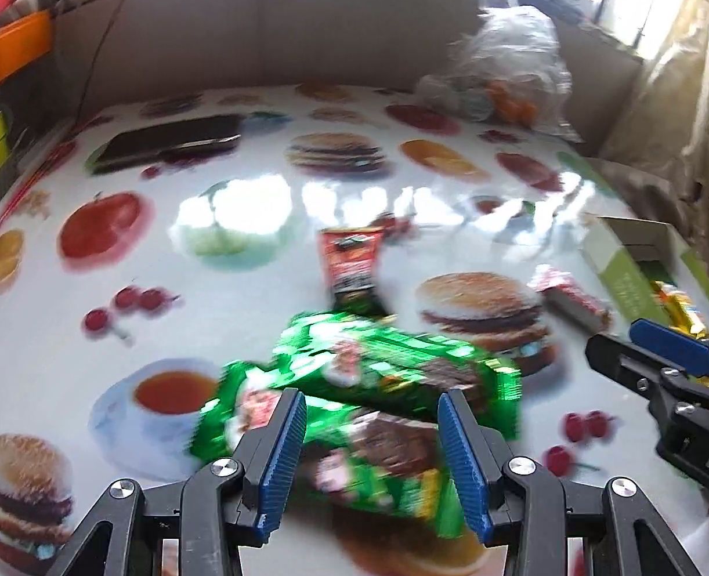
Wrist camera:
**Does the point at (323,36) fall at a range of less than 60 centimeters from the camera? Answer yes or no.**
yes

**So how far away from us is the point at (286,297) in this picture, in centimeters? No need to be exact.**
The point at (286,297) sits about 21 centimeters away.

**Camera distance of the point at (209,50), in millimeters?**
I'd say 412 millimeters.

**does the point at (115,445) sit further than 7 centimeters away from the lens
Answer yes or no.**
yes

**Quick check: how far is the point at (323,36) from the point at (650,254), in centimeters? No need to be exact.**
The distance is about 52 centimeters.

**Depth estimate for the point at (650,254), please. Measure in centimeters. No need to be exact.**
That's 29 centimeters.

